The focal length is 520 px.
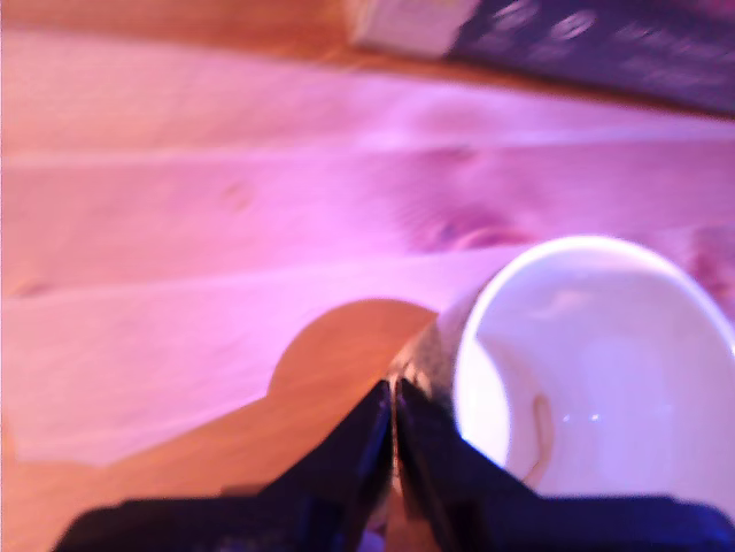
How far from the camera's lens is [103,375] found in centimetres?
16.6

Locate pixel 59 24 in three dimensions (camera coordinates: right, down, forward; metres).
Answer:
(-0.119, -0.097, 0.193)

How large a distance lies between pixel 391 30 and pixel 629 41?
0.10 m

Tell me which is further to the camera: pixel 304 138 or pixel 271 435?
pixel 304 138

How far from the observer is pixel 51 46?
189 mm

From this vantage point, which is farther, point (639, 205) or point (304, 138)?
point (639, 205)

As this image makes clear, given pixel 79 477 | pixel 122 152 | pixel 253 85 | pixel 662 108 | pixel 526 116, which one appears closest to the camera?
pixel 79 477

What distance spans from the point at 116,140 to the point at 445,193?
0.13 meters

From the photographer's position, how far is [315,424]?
180 mm

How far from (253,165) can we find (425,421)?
13.3 cm

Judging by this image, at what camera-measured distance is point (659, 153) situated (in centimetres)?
26.4

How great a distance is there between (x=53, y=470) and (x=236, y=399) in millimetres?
55

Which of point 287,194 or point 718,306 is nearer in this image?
point 287,194

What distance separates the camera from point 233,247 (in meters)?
0.19

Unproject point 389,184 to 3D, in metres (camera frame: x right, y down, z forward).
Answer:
(0.004, -0.042, 0.215)

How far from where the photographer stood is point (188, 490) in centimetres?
16.3

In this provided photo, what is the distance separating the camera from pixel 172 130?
194 millimetres

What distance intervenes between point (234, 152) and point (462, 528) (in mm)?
170

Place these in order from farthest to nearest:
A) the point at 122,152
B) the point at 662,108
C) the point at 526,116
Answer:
the point at 662,108 > the point at 526,116 > the point at 122,152

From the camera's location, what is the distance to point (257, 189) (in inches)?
7.78

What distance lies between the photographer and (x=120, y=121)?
0.19m

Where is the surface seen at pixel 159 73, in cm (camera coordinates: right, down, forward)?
(-8.4, -8.1, 19.9)

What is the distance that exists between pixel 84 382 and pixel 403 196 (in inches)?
5.24
